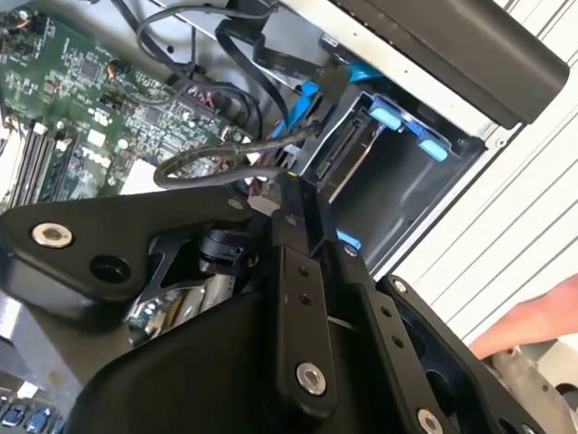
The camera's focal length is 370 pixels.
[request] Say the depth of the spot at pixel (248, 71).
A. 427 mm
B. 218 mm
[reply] B
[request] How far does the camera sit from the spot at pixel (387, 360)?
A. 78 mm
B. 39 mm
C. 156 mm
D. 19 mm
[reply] A
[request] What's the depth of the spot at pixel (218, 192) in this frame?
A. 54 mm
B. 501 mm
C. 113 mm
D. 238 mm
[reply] C
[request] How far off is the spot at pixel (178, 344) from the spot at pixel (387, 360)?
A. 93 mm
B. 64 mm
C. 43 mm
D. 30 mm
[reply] C
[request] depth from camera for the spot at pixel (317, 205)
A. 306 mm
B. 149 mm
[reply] B
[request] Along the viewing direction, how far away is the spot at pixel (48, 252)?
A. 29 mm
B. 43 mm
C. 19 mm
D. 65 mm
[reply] D
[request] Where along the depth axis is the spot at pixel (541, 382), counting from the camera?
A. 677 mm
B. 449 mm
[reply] A
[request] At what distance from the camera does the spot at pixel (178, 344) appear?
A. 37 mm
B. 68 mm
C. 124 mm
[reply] B
